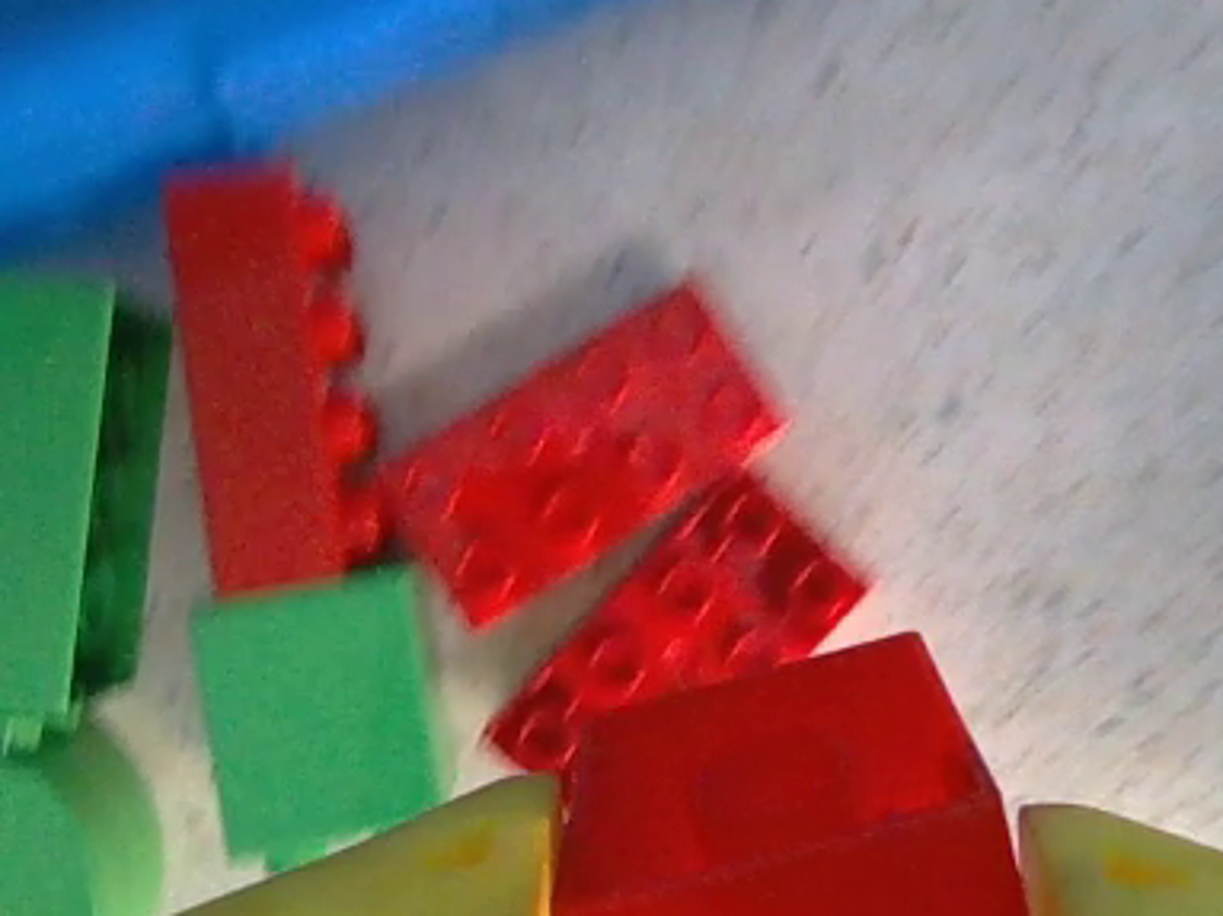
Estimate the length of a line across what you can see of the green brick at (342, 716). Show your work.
Actual span ≈ 3.2 cm
Opposite edges: (211, 740), (431, 700)
Apparent span = √((431 − 211)² + (740 − 700)²) = 224 px
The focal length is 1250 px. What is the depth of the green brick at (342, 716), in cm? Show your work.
Depth = focal length × actual span / apparent span = 1250 × 3.2 / 224 = 17.9 cm
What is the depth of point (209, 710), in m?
0.18
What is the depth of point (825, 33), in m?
0.24
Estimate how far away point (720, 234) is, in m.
0.23
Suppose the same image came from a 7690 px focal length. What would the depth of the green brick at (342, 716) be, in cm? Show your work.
Depth = focal length × actual span / apparent span = 7690 × 3.2 / 224 = 109.9 cm
